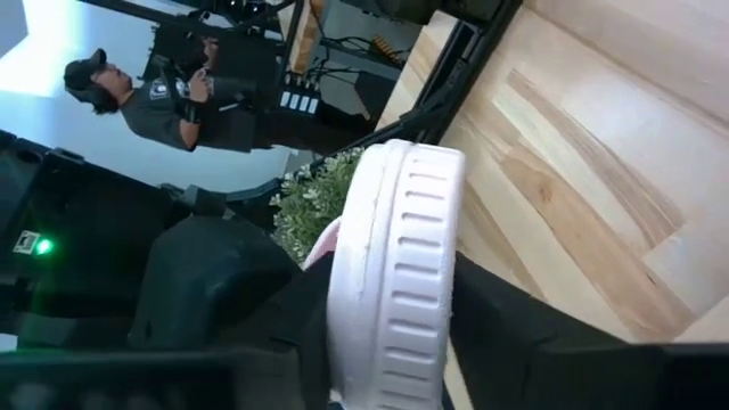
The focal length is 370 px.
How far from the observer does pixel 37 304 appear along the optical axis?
0.12 m

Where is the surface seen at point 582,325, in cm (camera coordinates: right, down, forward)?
(3.8, 2.1, 6.3)

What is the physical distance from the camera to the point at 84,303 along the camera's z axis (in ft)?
0.43

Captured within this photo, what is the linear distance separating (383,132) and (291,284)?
1.410 ft

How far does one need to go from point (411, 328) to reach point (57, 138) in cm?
436.0

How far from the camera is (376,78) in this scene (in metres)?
1.64

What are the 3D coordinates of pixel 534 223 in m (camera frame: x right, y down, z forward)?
(0.170, 0.022, 0.363)

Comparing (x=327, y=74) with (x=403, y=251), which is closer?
(x=403, y=251)

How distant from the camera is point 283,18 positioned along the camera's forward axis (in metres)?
1.61

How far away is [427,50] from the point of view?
22.17 inches

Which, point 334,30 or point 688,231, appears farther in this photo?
point 334,30

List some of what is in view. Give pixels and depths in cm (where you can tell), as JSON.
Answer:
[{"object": "person", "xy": [160, 97]}, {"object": "held slide", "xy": [392, 284], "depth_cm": 7.9}]

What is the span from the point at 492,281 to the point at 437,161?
3.1cm

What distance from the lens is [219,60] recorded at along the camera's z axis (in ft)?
5.34

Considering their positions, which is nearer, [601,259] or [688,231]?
[688,231]

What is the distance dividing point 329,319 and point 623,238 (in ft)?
0.97

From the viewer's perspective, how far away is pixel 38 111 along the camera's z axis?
329.6 cm

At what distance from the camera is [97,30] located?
10.936 ft
